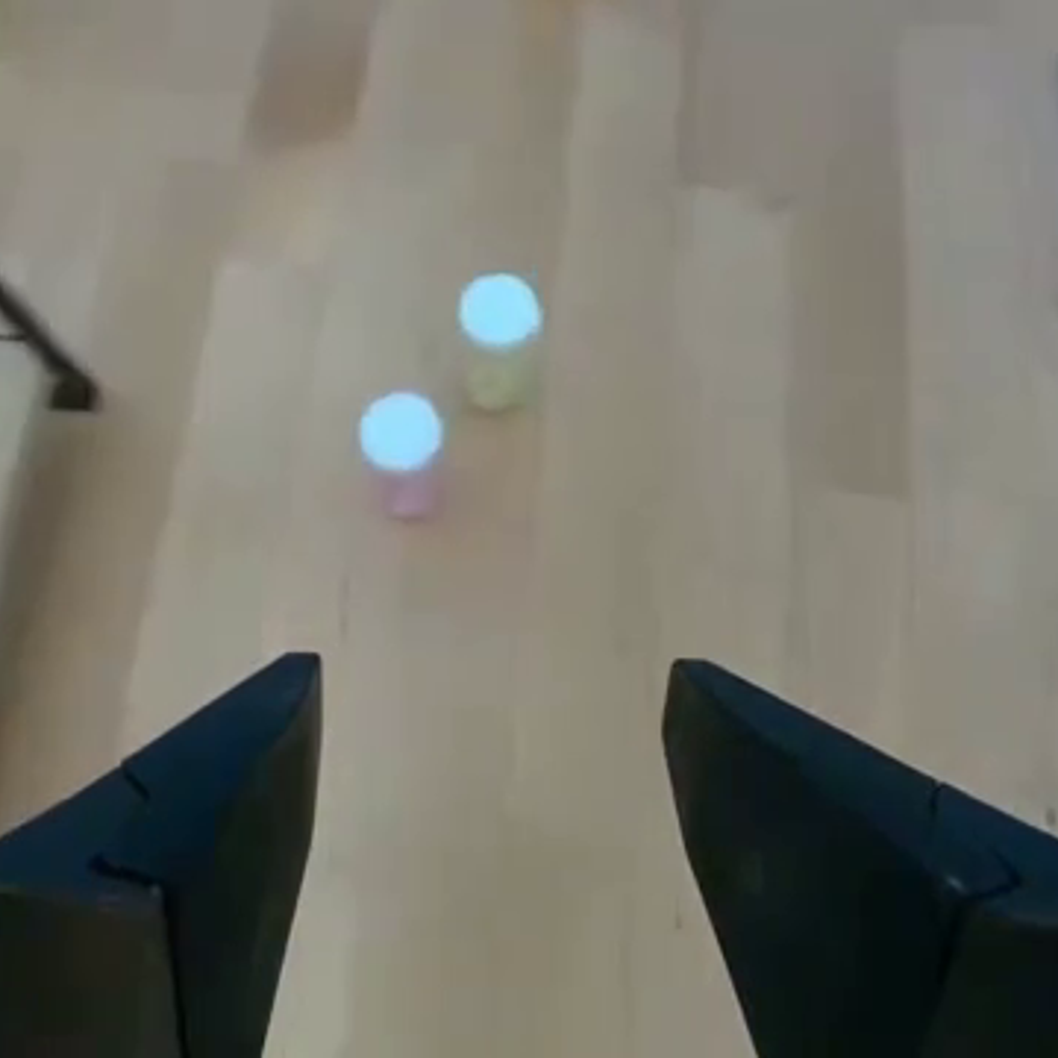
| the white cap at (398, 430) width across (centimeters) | 2.6 |
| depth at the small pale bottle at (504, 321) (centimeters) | 31.7 |
